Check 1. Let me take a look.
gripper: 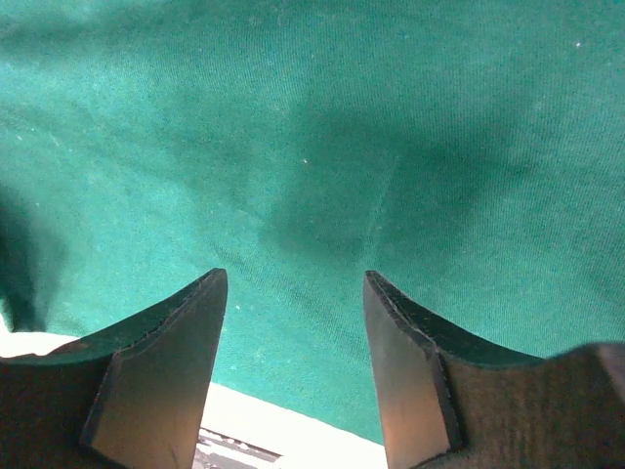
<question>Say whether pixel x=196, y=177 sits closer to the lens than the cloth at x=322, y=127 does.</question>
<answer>no</answer>
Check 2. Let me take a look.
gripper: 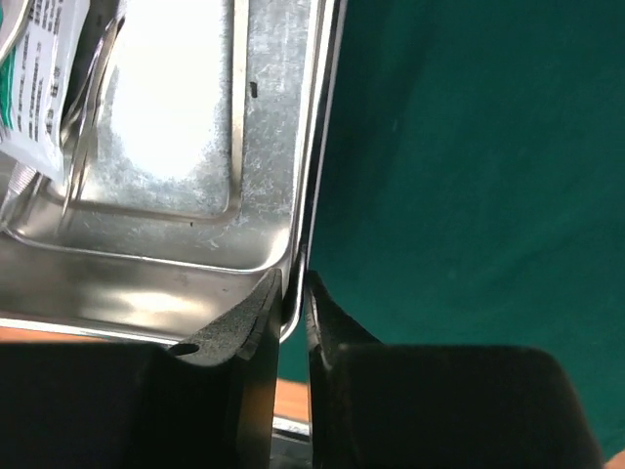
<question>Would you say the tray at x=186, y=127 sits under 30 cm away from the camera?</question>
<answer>yes</answer>
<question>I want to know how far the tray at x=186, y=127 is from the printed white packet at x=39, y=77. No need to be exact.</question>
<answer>5 cm</answer>
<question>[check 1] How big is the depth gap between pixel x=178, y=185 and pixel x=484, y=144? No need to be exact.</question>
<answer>4 cm</answer>
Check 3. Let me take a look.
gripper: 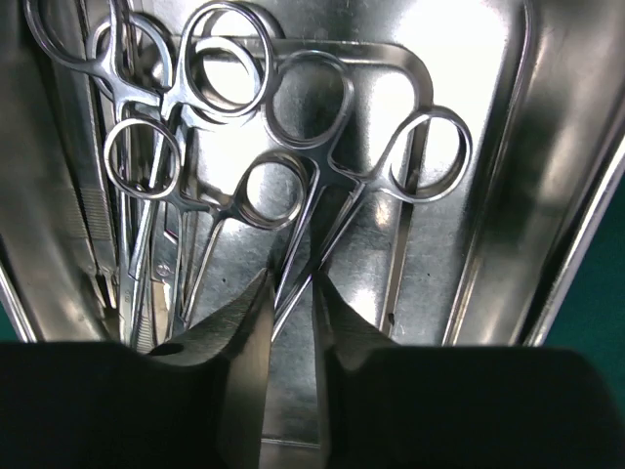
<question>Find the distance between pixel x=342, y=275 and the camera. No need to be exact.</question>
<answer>15 cm</answer>
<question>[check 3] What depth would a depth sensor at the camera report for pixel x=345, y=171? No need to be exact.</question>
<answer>13 cm</answer>
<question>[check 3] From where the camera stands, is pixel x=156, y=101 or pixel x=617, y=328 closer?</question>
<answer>pixel x=156, y=101</answer>
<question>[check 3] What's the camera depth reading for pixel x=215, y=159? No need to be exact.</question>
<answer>13 cm</answer>
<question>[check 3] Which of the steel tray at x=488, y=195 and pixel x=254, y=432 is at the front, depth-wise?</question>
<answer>pixel x=254, y=432</answer>
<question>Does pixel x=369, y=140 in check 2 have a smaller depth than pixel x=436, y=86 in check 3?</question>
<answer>no</answer>
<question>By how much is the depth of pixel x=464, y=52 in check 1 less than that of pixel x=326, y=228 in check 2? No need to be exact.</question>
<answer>5 cm</answer>
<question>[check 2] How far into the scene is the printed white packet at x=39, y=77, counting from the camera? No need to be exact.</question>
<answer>13 cm</answer>
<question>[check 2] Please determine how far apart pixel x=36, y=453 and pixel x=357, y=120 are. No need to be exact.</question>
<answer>14 cm</answer>
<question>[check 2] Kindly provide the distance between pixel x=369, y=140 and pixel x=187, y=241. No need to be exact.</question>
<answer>9 cm</answer>
